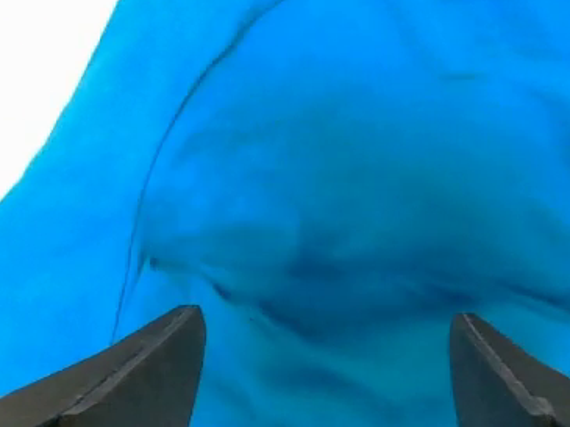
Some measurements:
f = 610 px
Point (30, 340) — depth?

0.245 m

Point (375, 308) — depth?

0.207 m

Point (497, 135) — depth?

0.185 m

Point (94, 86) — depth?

0.213 m

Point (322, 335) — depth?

0.213 m

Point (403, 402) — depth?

0.215 m

